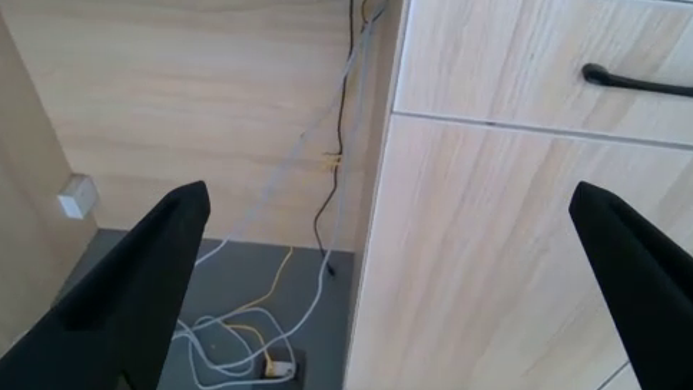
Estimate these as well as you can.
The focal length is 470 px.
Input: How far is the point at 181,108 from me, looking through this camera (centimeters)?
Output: Depth: 104.4 centimeters.
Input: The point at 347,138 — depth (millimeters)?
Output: The camera is 1046 millimeters from the point at 347,138.
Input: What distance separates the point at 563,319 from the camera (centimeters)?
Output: It's roughly 63.9 centimeters from the lens.
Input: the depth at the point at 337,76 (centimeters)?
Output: Somewhere near 95.1 centimeters.
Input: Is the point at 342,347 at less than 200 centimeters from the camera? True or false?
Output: True
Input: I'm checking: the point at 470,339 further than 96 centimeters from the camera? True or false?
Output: False
